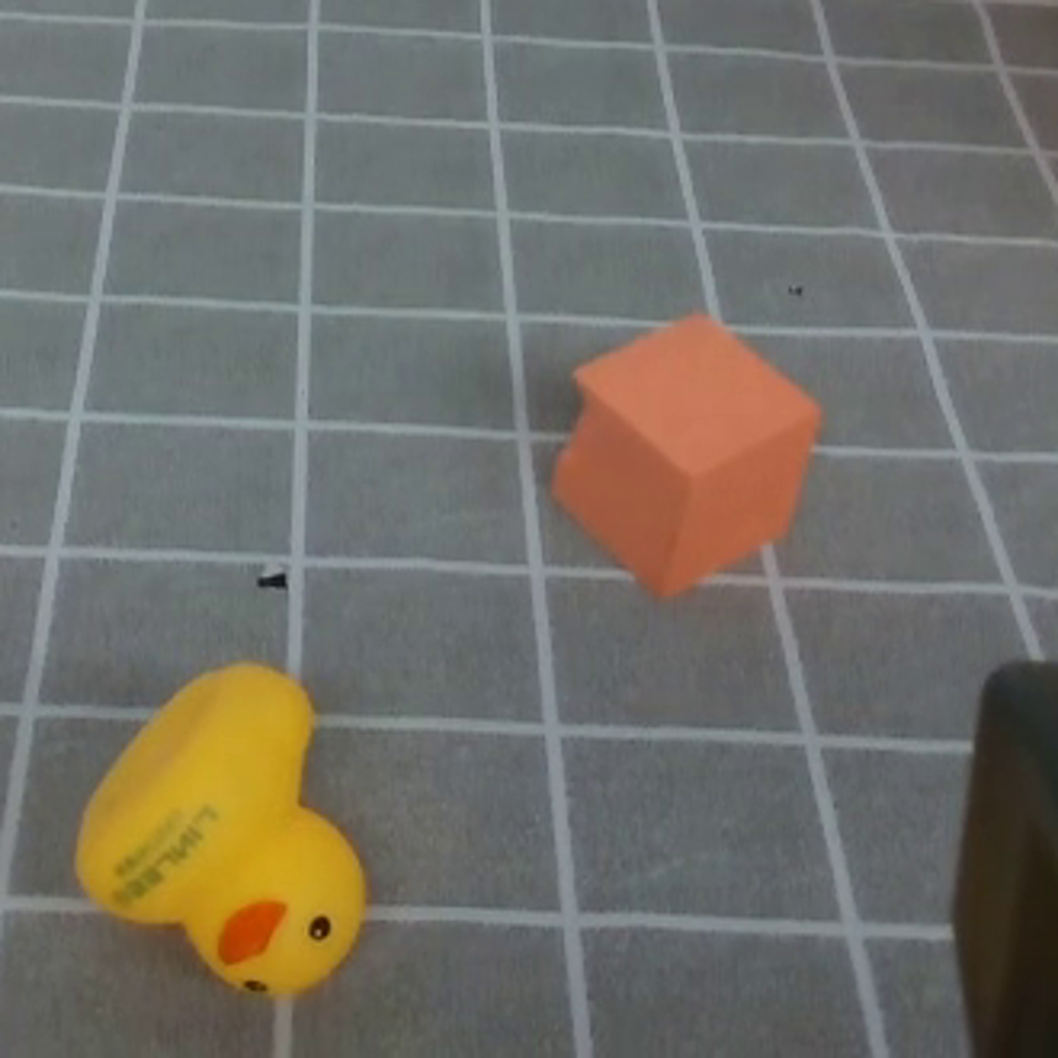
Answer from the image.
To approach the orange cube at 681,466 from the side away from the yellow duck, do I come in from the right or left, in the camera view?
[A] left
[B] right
B
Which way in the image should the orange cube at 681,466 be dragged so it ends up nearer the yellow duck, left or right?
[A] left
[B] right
A
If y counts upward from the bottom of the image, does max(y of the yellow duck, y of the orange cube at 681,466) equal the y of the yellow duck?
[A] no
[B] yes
A
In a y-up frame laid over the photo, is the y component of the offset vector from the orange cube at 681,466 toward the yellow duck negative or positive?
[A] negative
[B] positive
A
